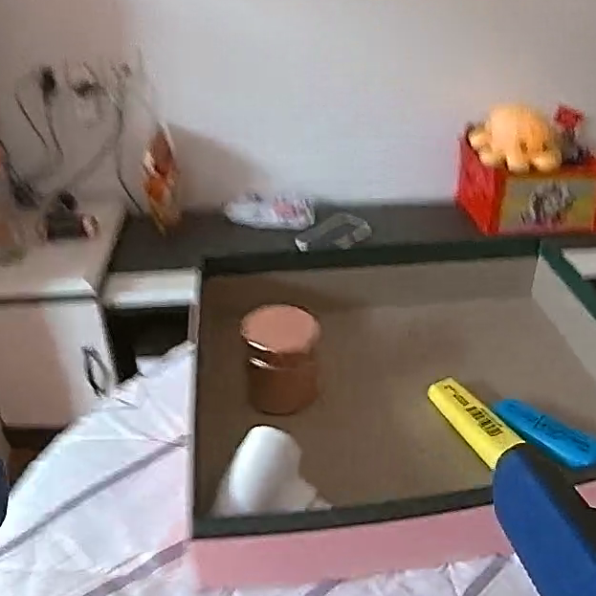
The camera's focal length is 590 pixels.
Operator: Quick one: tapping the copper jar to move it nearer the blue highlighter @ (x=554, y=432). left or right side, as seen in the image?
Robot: left
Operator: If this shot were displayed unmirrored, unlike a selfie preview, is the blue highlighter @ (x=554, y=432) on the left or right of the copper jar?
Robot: right
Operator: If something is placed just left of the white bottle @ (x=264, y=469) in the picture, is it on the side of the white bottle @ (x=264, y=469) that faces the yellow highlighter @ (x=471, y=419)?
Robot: no
